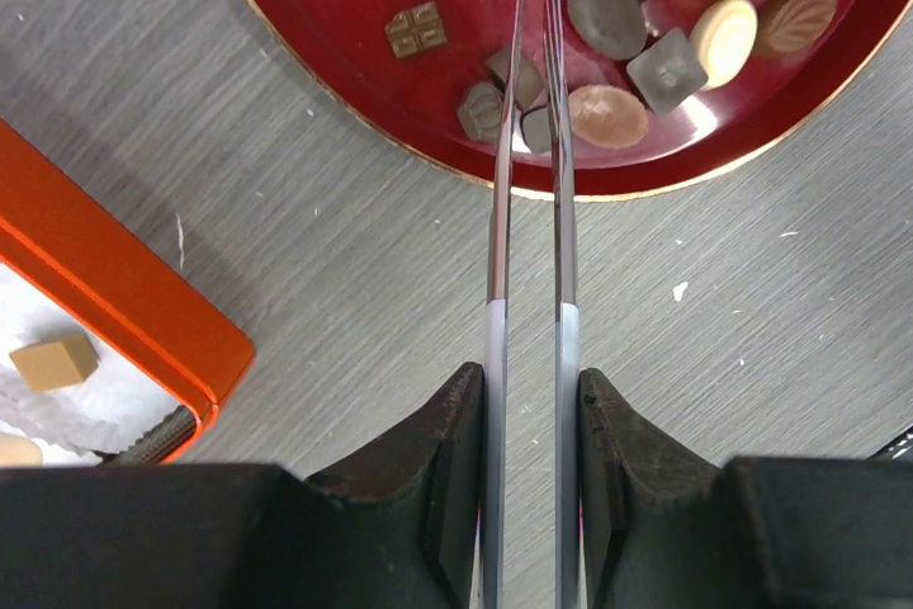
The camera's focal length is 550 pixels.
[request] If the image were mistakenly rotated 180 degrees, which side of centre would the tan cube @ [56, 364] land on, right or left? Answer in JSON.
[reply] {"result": "right"}
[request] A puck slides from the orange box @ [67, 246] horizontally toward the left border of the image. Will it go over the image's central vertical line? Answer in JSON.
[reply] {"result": "no"}
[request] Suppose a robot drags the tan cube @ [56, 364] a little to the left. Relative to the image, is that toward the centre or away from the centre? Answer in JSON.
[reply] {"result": "away from the centre"}
